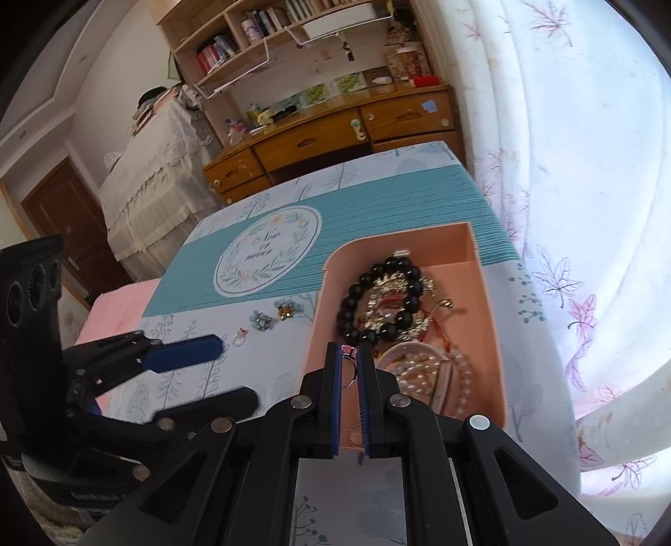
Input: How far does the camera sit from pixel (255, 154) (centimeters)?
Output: 99.3 centimeters
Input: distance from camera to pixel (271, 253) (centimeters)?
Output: 37.3 centimeters
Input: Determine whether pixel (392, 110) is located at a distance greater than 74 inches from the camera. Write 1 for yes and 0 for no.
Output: 0
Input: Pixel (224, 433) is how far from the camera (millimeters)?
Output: 61 millimeters
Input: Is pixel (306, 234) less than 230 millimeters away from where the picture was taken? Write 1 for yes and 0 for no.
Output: 0
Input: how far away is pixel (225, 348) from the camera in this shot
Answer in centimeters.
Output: 27.9 centimeters
